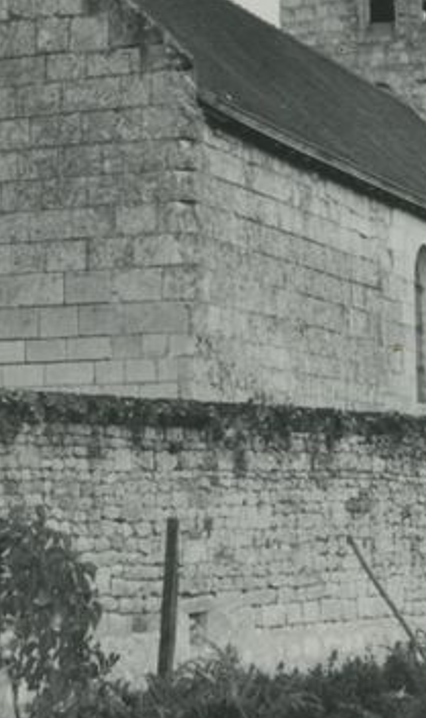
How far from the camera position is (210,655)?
1422 cm

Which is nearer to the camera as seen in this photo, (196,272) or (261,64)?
(196,272)

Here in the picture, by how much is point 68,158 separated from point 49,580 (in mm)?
8337

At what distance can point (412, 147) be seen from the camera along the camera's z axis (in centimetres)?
2898

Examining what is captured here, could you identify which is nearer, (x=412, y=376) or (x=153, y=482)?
(x=153, y=482)

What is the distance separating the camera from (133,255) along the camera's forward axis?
17987 mm

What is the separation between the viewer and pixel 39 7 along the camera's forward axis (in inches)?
723

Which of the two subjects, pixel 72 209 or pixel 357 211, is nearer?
pixel 72 209

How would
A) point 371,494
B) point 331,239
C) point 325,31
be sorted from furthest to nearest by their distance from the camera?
point 325,31 > point 331,239 > point 371,494

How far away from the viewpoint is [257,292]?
19.3 metres

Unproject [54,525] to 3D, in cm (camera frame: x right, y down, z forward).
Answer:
(-95, 99, 1305)

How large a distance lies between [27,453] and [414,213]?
11.7 m

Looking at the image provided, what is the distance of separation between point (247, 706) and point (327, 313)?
31.8ft

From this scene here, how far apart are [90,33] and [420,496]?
4.75m

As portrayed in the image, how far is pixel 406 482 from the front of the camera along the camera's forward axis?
56.8ft

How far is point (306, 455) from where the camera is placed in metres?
15.8

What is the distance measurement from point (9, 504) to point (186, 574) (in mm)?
2057

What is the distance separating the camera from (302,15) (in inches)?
1381

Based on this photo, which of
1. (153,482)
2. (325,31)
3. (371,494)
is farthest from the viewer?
(325,31)

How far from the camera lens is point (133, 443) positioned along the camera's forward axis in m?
13.9

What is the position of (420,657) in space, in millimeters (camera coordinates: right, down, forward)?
(1457, 2089, 15388)

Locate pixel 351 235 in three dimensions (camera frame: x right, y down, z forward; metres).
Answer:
(1.40, -1.25, 21.87)

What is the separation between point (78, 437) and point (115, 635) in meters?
1.27
